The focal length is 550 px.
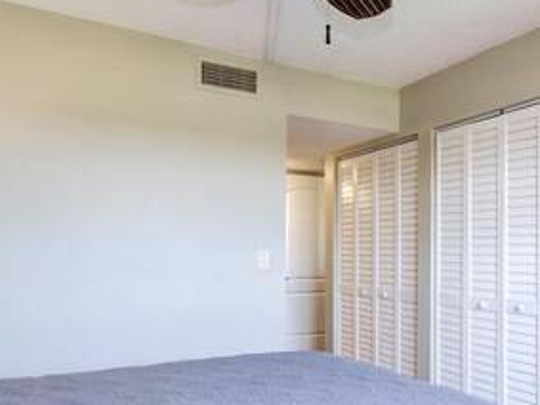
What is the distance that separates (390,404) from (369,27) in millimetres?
2183

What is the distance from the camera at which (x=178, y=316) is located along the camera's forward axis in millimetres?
3280

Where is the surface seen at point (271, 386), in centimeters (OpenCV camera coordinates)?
(2, 63, 187)

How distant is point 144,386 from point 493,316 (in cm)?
212

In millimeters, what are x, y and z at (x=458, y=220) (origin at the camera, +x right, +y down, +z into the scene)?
(1257, 119, 3457)

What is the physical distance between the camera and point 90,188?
10.5 ft

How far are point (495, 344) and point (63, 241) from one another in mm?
2482

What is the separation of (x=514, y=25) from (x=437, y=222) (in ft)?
4.53

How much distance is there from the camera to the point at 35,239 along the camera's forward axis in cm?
307

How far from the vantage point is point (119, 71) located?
3.32 m

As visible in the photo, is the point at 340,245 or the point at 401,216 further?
the point at 340,245

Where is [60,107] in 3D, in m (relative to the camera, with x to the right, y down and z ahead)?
(-1.04, -0.48, 3.18)

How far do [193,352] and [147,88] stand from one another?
1.53 m

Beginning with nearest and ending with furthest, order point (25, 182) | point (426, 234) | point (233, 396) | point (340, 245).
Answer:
point (233, 396) < point (25, 182) < point (426, 234) < point (340, 245)

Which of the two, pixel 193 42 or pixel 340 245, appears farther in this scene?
pixel 340 245

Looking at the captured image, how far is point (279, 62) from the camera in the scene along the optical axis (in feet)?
12.0

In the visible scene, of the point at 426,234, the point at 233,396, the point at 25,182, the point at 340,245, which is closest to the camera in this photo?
the point at 233,396

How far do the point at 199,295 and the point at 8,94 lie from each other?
1.40 metres

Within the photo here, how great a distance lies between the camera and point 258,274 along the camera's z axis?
3.49 metres

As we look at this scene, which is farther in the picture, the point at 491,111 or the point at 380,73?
the point at 380,73

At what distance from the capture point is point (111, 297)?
10.4 ft

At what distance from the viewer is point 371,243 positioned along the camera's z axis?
447 centimetres

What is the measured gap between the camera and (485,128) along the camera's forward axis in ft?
10.7
